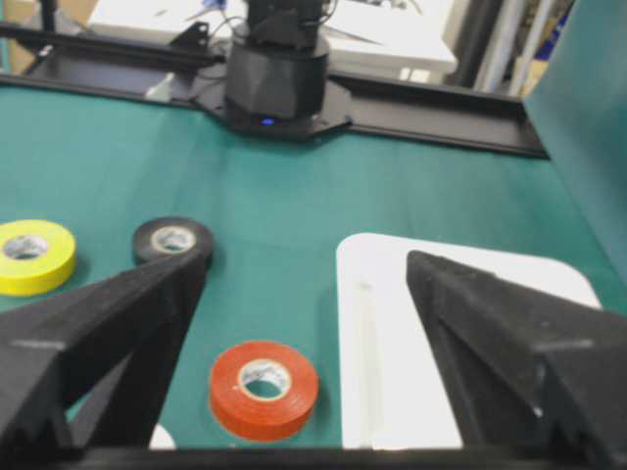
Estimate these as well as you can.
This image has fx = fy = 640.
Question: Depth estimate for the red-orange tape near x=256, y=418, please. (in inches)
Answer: 16.0 in

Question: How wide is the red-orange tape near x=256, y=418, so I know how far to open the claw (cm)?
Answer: 7.2 cm

